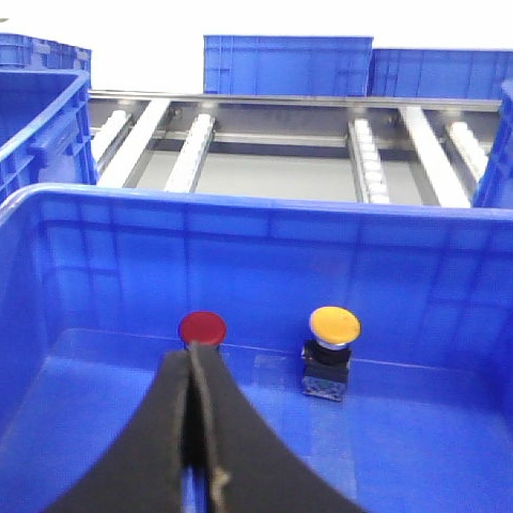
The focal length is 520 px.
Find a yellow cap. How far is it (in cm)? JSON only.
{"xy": [335, 325], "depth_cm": 40.2}
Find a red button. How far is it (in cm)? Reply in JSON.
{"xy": [203, 328], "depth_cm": 40.8}
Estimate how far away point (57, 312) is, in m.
0.491
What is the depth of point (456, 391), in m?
0.437
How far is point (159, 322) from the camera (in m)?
0.488
